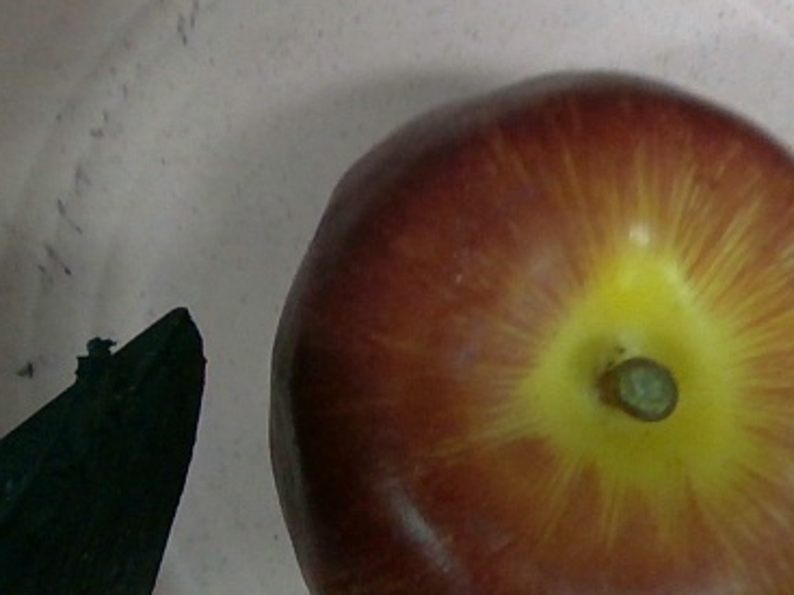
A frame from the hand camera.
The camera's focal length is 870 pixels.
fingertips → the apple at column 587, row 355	0.6 inches
